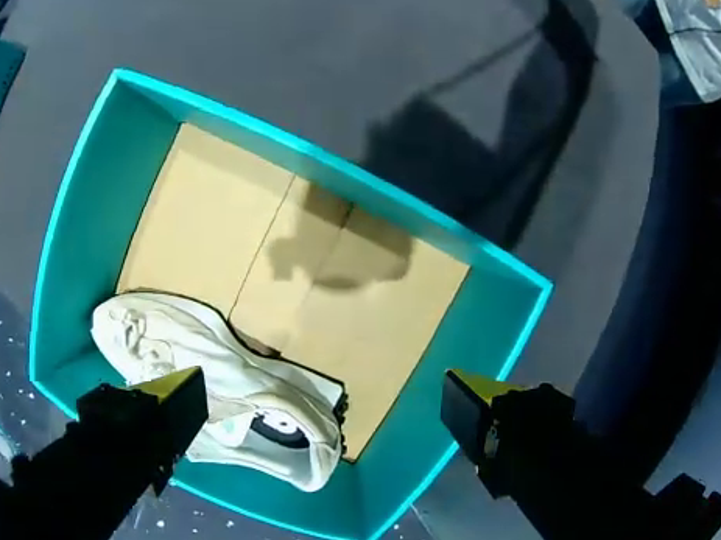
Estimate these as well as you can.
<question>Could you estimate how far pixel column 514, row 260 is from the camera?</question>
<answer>21.3 cm</answer>
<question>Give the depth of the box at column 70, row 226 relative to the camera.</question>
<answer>19.3 cm</answer>
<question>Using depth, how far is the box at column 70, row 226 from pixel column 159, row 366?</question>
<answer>14.7 cm</answer>
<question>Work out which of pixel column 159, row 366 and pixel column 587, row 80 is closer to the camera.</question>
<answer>pixel column 159, row 366</answer>
